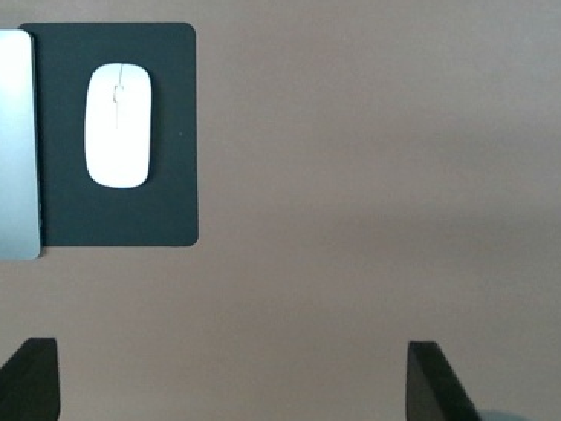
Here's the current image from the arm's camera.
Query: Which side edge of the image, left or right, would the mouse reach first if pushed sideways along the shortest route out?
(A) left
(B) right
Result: A
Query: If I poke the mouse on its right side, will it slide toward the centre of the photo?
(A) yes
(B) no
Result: B
